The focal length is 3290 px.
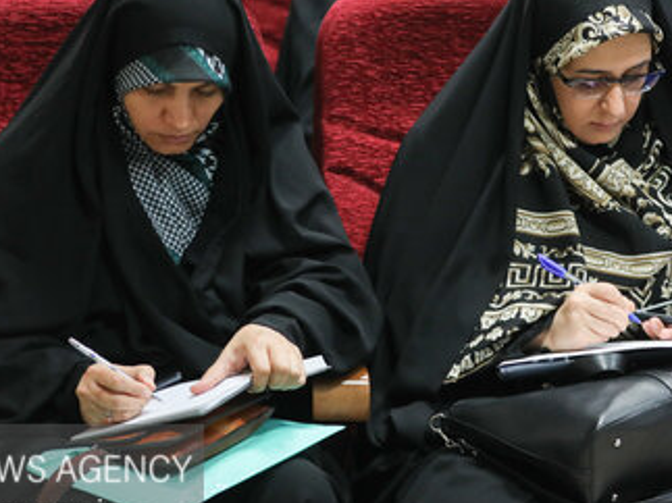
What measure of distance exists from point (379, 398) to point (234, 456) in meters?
0.60

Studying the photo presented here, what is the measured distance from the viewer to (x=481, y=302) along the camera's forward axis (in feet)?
15.4

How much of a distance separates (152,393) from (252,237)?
514 millimetres

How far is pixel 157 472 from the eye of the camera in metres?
4.12

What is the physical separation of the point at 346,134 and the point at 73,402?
1248 millimetres

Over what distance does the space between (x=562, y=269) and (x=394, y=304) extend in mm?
254

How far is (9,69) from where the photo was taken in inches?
203

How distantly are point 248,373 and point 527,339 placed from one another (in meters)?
0.53

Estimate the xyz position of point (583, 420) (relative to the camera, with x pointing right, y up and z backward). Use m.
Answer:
(0.31, -0.21, -4.08)

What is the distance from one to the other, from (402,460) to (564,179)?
526 millimetres

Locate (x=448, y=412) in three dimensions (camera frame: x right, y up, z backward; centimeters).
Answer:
(15, -22, -449)

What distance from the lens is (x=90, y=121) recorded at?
4.47m

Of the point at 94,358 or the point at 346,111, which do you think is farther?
the point at 346,111

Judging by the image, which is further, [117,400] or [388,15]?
[388,15]

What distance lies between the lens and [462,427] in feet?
14.4

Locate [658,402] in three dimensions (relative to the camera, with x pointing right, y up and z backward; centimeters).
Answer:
(41, -19, -415)

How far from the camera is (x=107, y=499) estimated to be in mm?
4123

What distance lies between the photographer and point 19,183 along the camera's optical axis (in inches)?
174

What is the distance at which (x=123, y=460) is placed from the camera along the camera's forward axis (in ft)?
13.7

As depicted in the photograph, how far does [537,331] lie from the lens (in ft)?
15.3
